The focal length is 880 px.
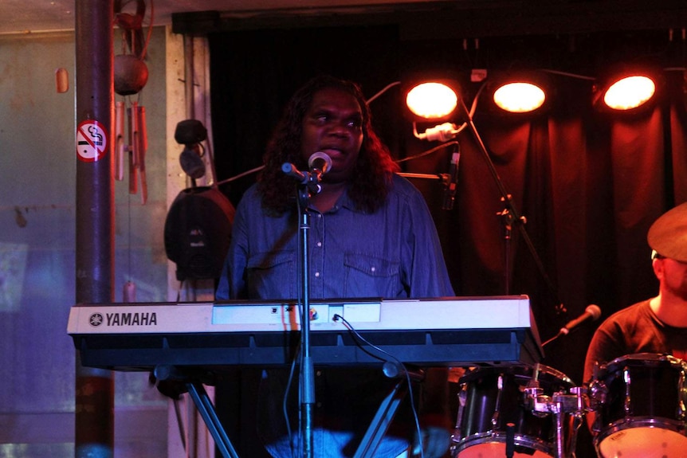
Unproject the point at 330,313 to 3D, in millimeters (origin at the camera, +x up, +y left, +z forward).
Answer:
(-226, 35, 2346)

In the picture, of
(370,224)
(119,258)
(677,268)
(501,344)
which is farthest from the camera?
(119,258)

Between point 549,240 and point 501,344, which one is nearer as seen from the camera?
point 501,344

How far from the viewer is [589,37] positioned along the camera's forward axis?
5.75m

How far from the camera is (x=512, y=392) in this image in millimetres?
4055

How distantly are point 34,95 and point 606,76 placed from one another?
154 inches

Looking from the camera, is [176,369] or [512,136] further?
[512,136]

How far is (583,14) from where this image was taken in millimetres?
5555

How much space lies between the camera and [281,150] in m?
3.49

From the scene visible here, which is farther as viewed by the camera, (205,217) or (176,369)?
(205,217)

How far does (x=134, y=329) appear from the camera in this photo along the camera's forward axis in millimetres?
2381

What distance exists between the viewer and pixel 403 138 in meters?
5.89

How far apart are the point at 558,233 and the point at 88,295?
3127mm

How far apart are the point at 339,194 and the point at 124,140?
128 inches

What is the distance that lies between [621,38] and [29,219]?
4.22 m

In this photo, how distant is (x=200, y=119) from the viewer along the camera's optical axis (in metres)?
5.99

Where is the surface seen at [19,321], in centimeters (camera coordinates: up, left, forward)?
(-64, 225, 611)

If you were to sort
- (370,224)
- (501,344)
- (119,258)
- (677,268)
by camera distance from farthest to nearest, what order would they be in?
1. (119,258)
2. (677,268)
3. (370,224)
4. (501,344)

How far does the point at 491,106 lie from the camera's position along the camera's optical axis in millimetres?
5699

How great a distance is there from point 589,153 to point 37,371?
13.1ft

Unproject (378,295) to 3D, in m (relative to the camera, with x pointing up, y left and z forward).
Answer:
(-0.22, -0.11, 2.89)

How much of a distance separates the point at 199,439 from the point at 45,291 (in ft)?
5.05

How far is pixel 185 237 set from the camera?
17.8 feet
